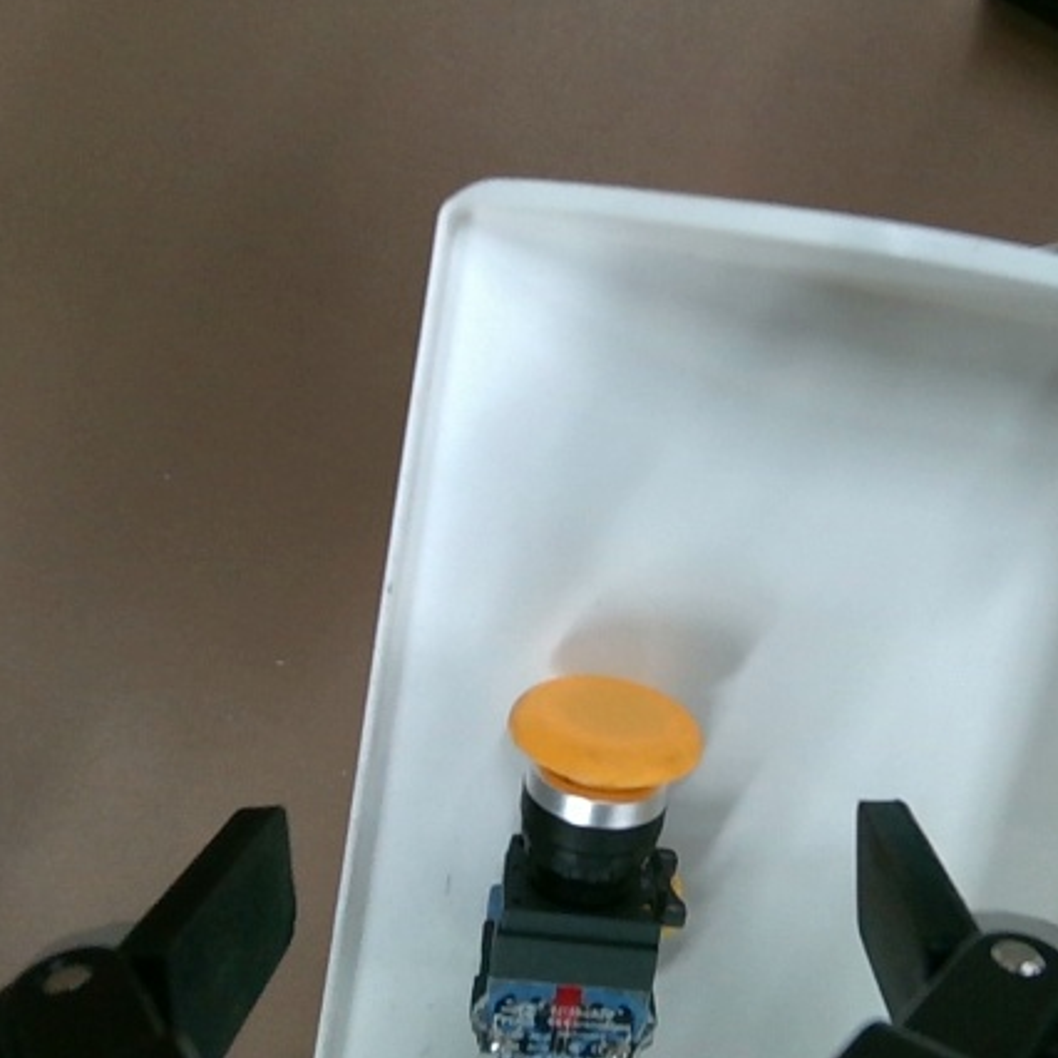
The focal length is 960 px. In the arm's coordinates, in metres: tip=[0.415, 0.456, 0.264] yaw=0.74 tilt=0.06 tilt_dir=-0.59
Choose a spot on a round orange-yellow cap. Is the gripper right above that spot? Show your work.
Round orange-yellow cap: pixel (599, 733)
Going straight down, the gripper lands at: (576, 776)
Error right in the picture ≈ 0.005 m
Error up in the picture ≈ 0.005 m
Picture right, in the arm's axes = (cos(yaw), sin(yaw)) = (cos(0.74), sin(0.74)) = (0.738, 0.674)
Picture up, in the arm's axes = (-sin(yaw), cos(yaw)) = (-0.674, 0.738)
Move = error right × picture right + error up × picture up = 0.005 × (0.738, 0.674) + 0.005 × (-0.674, 0.738) = (0.000, 0.007) m
New position = tip + move = (0.415, 0.456) + (0.000, 0.007) = (0.415, 0.463) m
Length of the move = √(0.000² + 0.007²) = 0.007 m
Lined up (within 0.02 m)? 0.007 < 0.02, so yes
